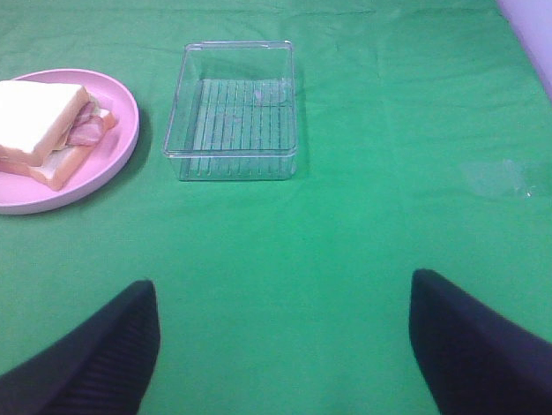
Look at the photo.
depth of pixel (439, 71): 565 mm.
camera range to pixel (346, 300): 375 mm.
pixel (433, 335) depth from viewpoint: 107 mm.
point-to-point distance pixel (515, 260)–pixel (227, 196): 272 mm.
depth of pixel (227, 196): 445 mm.
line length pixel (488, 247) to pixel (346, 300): 144 mm.
